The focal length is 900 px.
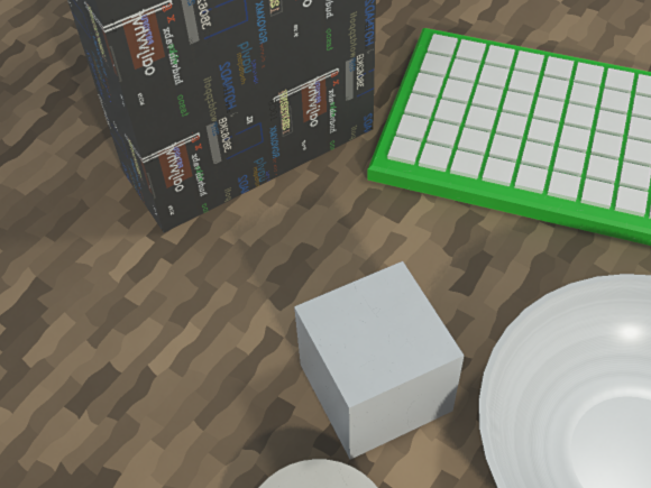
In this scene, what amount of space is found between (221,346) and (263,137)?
121 mm

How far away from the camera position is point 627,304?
17.89 inches

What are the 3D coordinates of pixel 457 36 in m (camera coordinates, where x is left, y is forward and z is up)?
(-0.087, 0.595, 0.138)

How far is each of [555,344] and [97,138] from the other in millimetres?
308

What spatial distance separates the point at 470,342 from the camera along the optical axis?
18.77 inches

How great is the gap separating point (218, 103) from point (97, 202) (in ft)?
0.38

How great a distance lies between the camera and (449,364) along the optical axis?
1.336 ft

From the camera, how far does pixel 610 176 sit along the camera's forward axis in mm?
518

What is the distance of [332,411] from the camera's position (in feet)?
1.43

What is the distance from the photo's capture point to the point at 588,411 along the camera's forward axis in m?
0.45

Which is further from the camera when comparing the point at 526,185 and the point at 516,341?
the point at 526,185

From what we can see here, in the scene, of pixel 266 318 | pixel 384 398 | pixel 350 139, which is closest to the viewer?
pixel 384 398

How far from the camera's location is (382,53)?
608 mm

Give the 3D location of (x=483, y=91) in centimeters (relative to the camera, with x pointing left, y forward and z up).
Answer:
(-9.8, 56.1, 9.5)

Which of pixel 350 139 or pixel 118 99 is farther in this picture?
pixel 350 139

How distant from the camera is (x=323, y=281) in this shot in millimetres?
502

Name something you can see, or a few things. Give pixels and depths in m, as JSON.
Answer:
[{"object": "block", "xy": [377, 358], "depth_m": 0.408}]

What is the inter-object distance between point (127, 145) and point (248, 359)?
0.440 ft
